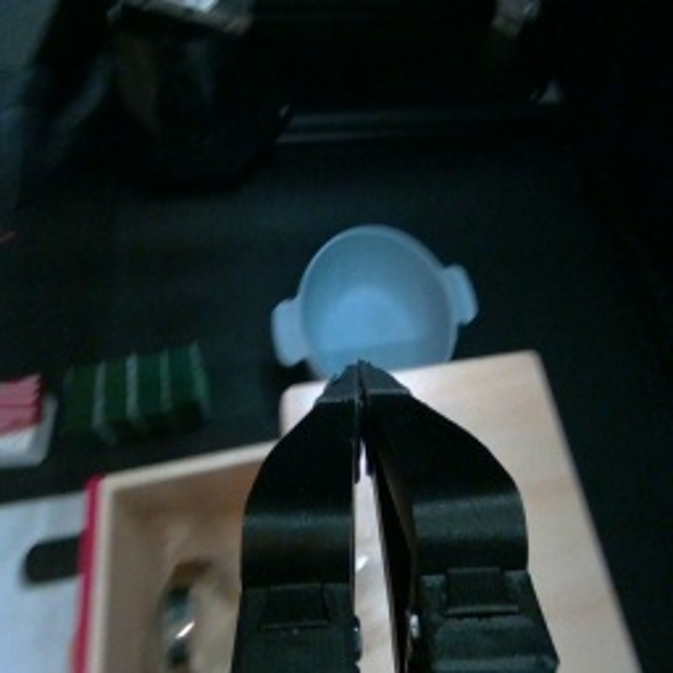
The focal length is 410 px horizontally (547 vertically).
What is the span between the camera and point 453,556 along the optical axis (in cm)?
7.0

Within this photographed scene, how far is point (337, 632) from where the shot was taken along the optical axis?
63 millimetres

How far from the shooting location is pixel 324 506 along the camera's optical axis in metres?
0.071

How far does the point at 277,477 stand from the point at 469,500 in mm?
35

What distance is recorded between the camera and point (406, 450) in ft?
0.284

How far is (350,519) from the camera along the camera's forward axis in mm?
70

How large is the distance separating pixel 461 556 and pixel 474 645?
1.1 centimetres

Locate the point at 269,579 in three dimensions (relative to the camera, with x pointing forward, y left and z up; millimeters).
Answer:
(69, 11, -31)

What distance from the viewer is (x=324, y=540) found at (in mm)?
70

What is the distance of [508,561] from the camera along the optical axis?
70 millimetres

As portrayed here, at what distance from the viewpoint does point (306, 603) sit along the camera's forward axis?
6.7 centimetres

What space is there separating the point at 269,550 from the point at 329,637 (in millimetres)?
14

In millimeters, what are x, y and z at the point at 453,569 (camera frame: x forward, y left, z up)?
(70, -20, -30)

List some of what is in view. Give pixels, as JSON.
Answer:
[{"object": "drawer", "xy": [143, 548]}, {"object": "blue-grey bowl", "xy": [374, 295]}, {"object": "dark green sushi roll", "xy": [132, 395]}, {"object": "metal cutter", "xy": [180, 621]}]
